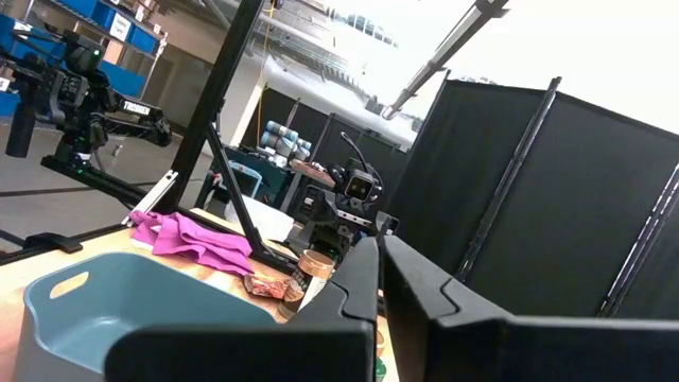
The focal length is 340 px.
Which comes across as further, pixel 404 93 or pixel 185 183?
pixel 404 93

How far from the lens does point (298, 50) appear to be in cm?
435.7

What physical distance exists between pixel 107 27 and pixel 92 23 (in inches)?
4.93

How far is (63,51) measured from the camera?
27.09 inches

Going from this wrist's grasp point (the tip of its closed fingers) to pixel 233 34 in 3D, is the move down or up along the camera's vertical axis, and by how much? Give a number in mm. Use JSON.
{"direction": "up", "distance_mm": 358}

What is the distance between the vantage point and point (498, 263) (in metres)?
1.330

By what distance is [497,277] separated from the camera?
1336mm

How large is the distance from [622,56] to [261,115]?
348.0 cm

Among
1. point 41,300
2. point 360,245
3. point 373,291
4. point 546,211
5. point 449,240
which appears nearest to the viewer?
point 373,291

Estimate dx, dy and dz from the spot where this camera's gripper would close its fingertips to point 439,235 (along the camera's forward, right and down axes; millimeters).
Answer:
(1381, 415, 164)

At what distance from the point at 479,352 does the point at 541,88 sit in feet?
4.939

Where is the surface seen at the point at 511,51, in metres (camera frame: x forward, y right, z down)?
(2.911, 1.452, -1.206)

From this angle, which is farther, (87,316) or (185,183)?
(185,183)

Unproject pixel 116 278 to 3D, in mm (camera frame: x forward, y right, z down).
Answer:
(373, -246, 94)

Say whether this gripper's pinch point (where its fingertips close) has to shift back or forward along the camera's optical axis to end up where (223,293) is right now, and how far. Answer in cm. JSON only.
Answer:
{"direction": "forward", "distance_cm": 28.6}

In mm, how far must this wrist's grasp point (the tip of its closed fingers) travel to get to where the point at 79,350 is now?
363

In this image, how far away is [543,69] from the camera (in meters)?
2.811

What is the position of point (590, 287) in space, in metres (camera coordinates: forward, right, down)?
(1.248, 0.912, 0.345)

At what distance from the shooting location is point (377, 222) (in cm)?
59.7

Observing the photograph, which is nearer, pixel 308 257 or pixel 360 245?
pixel 360 245

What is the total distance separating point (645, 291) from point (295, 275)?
1354 millimetres

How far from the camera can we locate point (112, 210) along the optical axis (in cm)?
79.9

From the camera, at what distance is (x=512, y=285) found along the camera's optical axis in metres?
1.322

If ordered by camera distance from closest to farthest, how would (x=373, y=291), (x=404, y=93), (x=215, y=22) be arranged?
(x=373, y=291) → (x=404, y=93) → (x=215, y=22)

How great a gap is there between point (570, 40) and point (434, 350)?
3.328m

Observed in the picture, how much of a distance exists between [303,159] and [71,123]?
2.299m

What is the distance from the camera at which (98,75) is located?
0.729 metres
